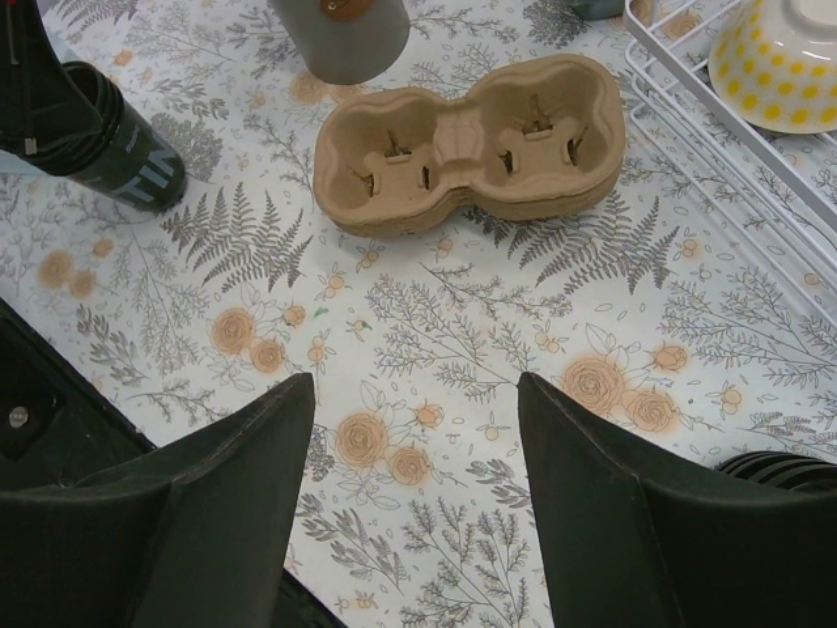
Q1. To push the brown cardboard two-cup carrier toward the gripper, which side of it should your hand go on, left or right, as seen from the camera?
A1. right

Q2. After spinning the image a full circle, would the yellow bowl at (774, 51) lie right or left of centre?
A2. right

